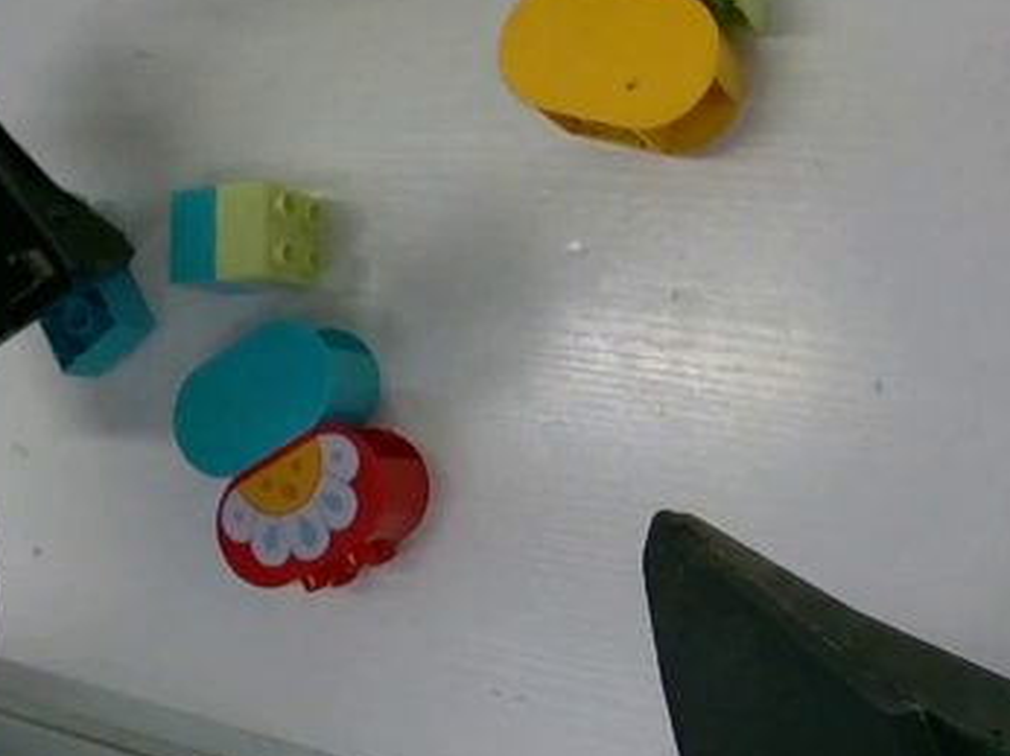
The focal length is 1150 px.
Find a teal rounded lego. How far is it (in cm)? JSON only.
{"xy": [296, 378], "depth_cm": 35.4}
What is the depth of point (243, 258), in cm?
36.6
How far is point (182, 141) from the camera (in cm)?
42.0
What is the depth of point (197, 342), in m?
0.41
